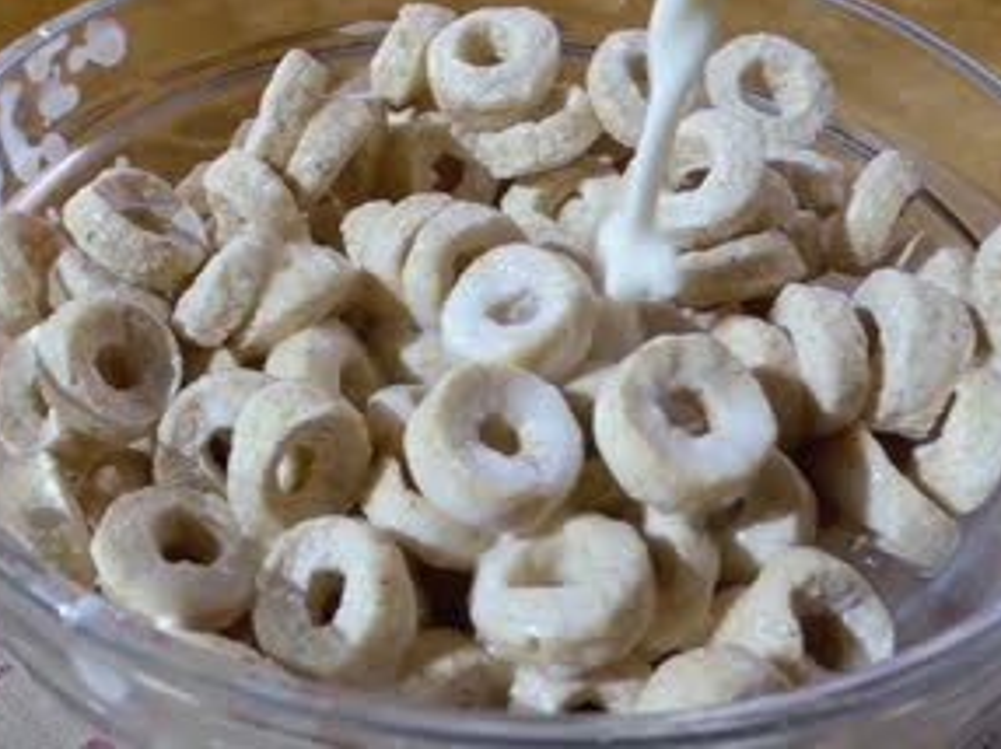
Query: Tell me the depth offset from the spot at <558, 456> to the spot at <957, 155>. Roughly is fine. Reply in plain English.
Result: 5 cm behind.
Query: dist the spot at <922, 463> to the spot at <957, 155>? Roughly is fine. Reply in plain English.
Result: About 4 cm.
Query: Range to the toasted oat ring @ <684, 425>? Roughly is fine. Reply in plain English.
Result: That's 25 cm.
Query: What's the distance to the spot at <922, 127> from the camera position? Roughly is fine. Reply in plain English.
Result: Around 29 cm.
Query: Can you tell how far the spot at <922, 463> is from the camera? Roughly is fine. Reply in plain English.
Result: It's 26 cm away.
